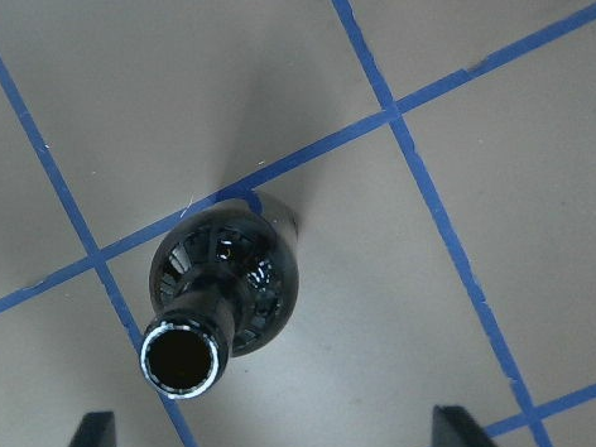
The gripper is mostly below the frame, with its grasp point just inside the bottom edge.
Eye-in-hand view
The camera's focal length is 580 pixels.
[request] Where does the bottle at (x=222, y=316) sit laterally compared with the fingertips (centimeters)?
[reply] 1.4 cm to the left.
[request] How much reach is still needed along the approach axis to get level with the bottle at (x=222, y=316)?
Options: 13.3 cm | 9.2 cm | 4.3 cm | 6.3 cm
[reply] 4.3 cm
